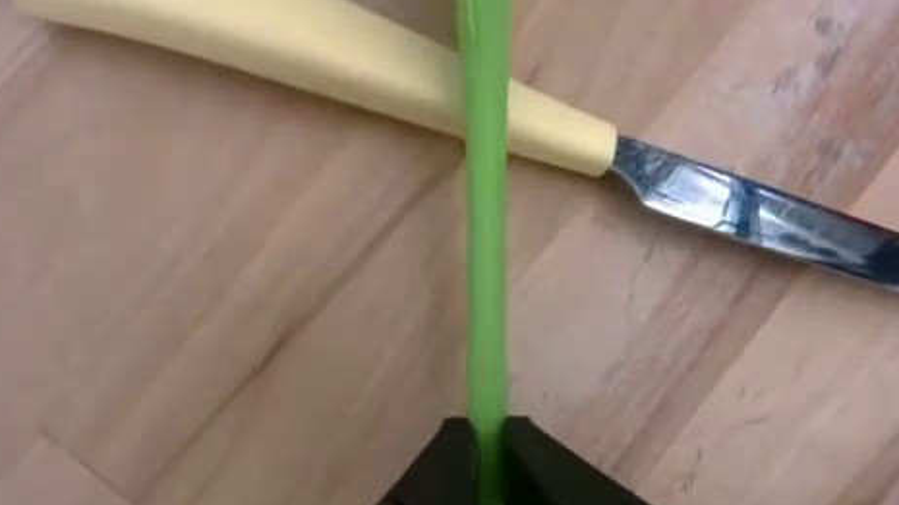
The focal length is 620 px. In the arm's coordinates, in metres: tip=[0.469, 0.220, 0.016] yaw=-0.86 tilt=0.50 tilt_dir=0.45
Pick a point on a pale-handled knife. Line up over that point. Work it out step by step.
Pale-handled knife: at (285, 55)
Going straight down, the gripper lands at: (482, 438)
Error right in the picture ~ -0.035 m
Error up in the picture ~ 0.058 m
Picture right, in the arm's axes = (cos(yaw), sin(yaw)) = (cos(-0.86), sin(-0.86)) = (0.652, -0.758)
Picture up, in the arm's axes = (-sin(yaw), cos(yaw)) = (0.758, 0.652)
Move = error right * picture right + error up * picture up = -0.035 * (0.652, -0.758) + 0.058 * (0.758, 0.652) = (0.021, 0.064) m
Target = tip + move = (0.469, 0.220) + (0.021, 0.064) = (0.490, 0.284) m
Length of the move = sqrt(0.021**2 + 0.064**2) = 0.067 m
Already lined up (within 0.02 m)? 0.067 >= 0.02, so no
